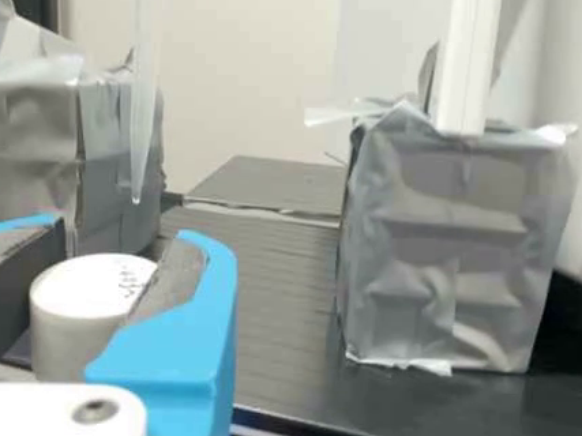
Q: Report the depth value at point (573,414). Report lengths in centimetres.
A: about 26.3 cm
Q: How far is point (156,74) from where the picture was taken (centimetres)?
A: about 29.6 cm
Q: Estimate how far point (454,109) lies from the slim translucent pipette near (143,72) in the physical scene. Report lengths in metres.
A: about 0.149 m
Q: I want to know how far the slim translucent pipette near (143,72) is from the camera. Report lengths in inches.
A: about 11.4 in
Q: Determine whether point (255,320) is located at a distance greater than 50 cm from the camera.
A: no
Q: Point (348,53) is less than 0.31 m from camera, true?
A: no
